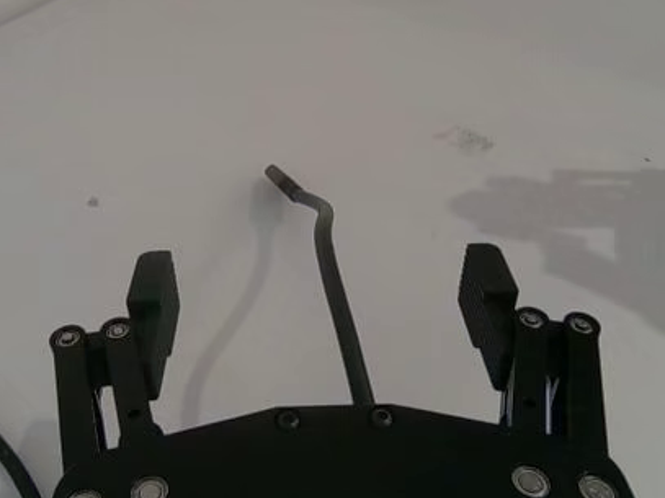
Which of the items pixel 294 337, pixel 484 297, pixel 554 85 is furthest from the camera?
pixel 554 85

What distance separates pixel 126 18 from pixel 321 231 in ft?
0.85

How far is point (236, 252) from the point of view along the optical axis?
0.29 meters

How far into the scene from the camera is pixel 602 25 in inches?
16.42

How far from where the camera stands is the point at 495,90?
0.37m

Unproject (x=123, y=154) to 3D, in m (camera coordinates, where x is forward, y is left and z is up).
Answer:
(0.342, 0.113, 0.051)

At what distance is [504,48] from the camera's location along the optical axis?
0.40 metres

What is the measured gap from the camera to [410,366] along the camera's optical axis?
0.25 metres

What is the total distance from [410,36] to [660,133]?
16.1cm

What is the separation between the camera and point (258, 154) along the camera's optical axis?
0.34 metres

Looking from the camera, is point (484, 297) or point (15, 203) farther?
point (15, 203)

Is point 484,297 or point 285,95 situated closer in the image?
point 484,297

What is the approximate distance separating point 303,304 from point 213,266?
4.6cm

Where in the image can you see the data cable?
[335,275]

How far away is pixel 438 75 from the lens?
0.38 metres

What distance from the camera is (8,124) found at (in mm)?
363

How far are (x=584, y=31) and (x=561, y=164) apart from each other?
0.450ft

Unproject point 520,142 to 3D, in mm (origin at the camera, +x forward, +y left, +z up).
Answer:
(338, -97, 55)
